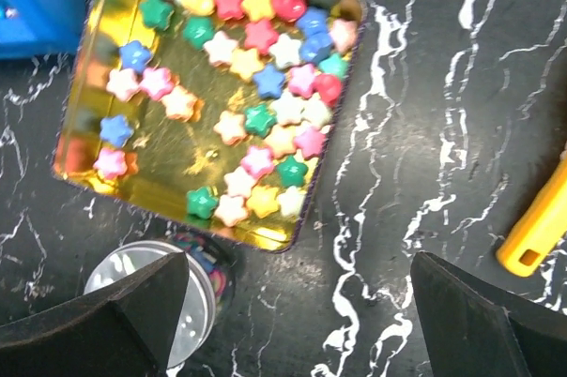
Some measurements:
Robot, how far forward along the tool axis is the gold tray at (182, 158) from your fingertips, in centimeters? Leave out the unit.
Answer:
15
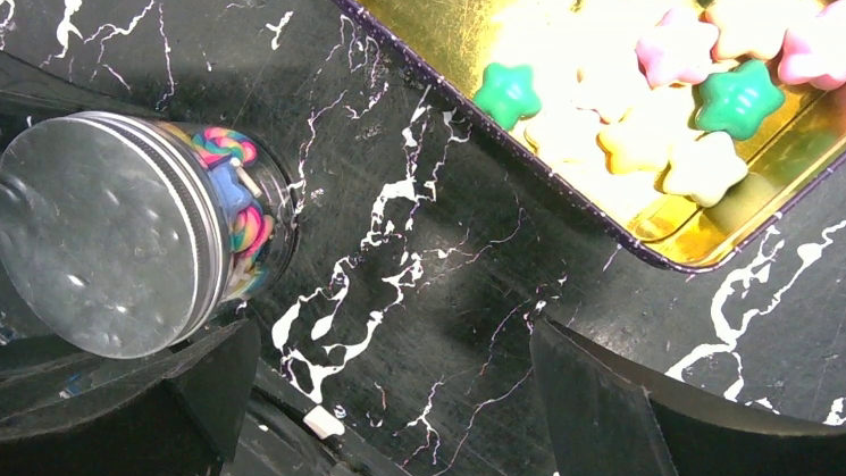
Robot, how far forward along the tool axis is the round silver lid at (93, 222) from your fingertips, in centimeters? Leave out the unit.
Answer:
3
